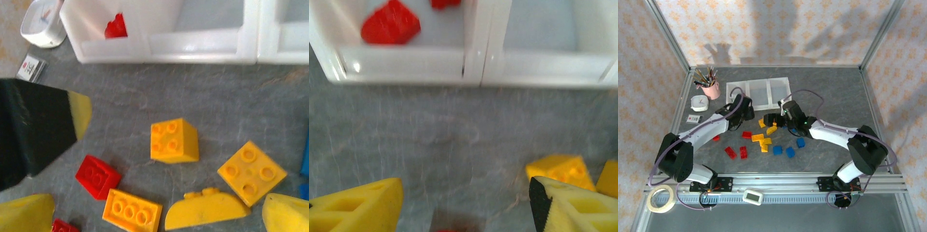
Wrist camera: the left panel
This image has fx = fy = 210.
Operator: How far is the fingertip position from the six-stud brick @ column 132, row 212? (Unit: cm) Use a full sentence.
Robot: The straight-line distance between the gripper tips and the six-stud brick @ column 132, row 212 is 13.3 cm.
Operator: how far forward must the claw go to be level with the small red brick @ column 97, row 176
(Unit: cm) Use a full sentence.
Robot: Along where the gripper points, the separation between its tips and the small red brick @ column 97, row 176 is 11.6 cm.
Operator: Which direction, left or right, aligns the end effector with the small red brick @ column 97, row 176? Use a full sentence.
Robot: With respect to the fingers, the small red brick @ column 97, row 176 is located on the left.
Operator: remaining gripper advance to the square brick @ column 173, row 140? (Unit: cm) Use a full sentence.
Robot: Counting only the direction the gripper points, the square brick @ column 173, row 140 is ahead of the jaw tips by 8.1 cm.
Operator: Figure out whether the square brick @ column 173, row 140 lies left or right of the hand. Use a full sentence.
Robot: With respect to the fingers, the square brick @ column 173, row 140 is located on the right.
